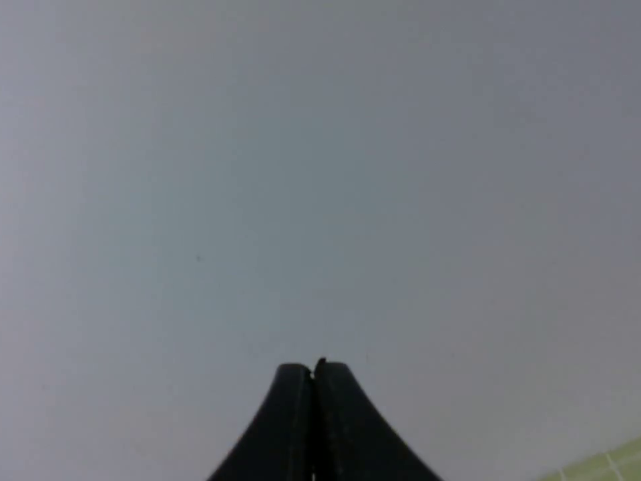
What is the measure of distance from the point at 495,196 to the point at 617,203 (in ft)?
0.286

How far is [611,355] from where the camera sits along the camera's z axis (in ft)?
1.629

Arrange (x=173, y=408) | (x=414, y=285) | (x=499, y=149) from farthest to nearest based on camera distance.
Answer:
1. (x=173, y=408)
2. (x=414, y=285)
3. (x=499, y=149)

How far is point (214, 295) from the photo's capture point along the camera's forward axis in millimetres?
467

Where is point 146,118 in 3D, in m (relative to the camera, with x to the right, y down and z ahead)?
(-0.119, -0.083, 0.410)

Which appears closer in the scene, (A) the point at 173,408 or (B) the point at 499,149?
(B) the point at 499,149

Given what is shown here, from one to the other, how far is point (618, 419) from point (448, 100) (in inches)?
12.36

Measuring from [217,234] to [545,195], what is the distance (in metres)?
0.238

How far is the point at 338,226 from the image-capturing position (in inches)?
17.58

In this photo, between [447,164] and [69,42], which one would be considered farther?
[447,164]

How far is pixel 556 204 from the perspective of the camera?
1.459 feet

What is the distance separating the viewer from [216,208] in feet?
1.436

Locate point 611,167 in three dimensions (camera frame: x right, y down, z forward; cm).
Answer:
(20.2, -5.1, 43.5)

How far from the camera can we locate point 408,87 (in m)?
0.408

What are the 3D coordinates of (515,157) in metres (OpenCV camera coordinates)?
(0.135, -0.058, 0.430)

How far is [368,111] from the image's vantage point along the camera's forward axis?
0.413 meters

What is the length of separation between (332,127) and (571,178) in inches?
6.77

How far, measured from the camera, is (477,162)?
1.412 feet

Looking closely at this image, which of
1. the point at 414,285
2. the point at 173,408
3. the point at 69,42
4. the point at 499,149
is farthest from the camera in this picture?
the point at 173,408

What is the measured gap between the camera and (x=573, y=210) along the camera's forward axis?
447 millimetres

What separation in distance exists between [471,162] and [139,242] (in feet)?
0.812

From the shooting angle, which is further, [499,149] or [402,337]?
[402,337]

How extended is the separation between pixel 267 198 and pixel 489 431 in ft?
0.921
